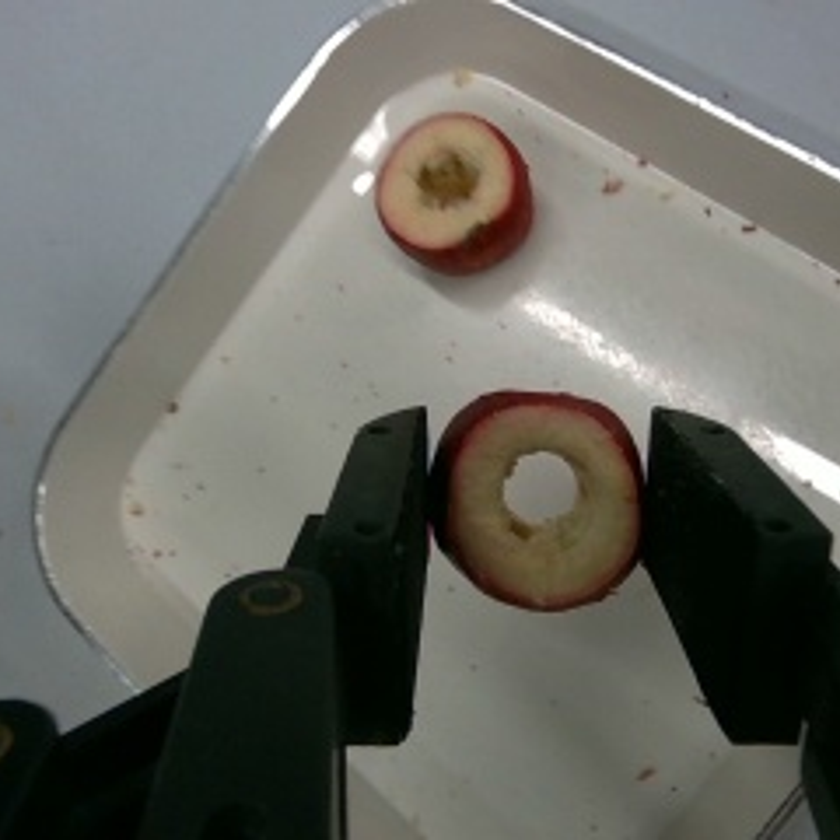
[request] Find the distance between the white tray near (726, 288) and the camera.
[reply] Somewhere near 14.2 centimetres.
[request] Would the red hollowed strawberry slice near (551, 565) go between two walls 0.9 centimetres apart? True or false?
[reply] False.
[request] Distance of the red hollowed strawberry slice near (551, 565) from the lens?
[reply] That's 8.4 centimetres.
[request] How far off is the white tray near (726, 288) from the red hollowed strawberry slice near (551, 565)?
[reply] Estimated: 8.1 centimetres.
